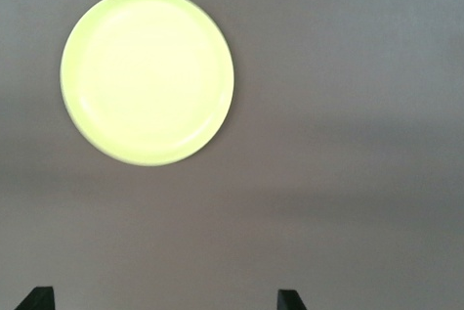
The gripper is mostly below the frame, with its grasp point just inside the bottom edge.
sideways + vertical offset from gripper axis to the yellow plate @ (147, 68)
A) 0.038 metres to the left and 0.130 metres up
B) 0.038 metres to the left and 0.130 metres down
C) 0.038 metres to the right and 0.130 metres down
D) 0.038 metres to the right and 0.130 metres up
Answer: A)
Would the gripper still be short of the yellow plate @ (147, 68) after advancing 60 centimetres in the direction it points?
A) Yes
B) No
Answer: B)
